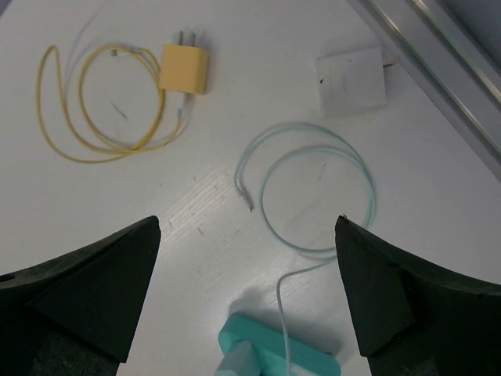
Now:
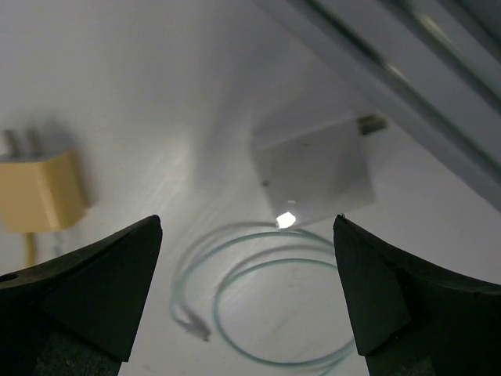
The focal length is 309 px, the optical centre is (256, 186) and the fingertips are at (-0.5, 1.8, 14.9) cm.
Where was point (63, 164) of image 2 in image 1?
[204, 55]
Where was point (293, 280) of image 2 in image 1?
[321, 173]
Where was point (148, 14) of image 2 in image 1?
out of view
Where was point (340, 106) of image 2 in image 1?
[372, 43]
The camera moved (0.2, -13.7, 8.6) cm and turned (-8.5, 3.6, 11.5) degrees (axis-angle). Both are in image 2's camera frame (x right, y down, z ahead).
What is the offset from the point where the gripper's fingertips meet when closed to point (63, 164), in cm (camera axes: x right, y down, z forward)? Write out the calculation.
In image 1: (204, 55)
Lens distortion: small
Without the rotation = (204, 55) rotated by (8.5, -3.6, -11.5) degrees = (147, 11)
Parallax in y = 11 - 164 = -153 px
Pixels from centre = 11 - 186 = -175 px
Depth = (focal length · move down - pixels from centre · move ahead) / parallax = (309 · (-13.7) - (-175) · 8.6) / (-153) = (-4233.3 - (-1505)) / (-153) = -2728.3 / (-153) = 17.8 cm
Right of the camera ≈ -11.3 cm
Down from the camera ≈ -1.3 cm
Offset = (right, down, depth) - fingertips = (-11.3, -1.3, 17.8) - (-0.5, 1.8, 14.9) = (-10.8, -3.1, 2.9) cm
Would the fingertips close on that exact spot? no
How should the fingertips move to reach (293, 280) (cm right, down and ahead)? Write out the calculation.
In image 1: (321, 173)
Lens distortion: small
Without the rotation = (321, 173) rotated by (8.5, -3.6, -11.5) degrees = (294, 116)
Parallax in y = 116 - 280 = -164 px
Pixels from centre = 116 - 186 = -70 px
Depth = (focal length · move down - pixels from centre · move ahead) / parallax = (309 · (-13.7) - (-70) · 8.6) / (-164) = (-4233.3 - (-602)) / (-164) = -3631.3 / (-164) = 22.1 cm
Right of the camera = (x - centre x) · depth / focal length = (293 - 256) · 22.1 / 309 = 2.6 cm
Down from the camera = (y - centre y) · depth / focal length = (280 - 186) · 22.1 / 309 = 6.7 cm
Offset = (right, down, depth) - fingertips = (2.6, 6.7, 22.1) - (-0.5, 1.8, 14.9) = (3.1, 4.9, 7.2) cm
Would the fingertips close on that exact spot? no
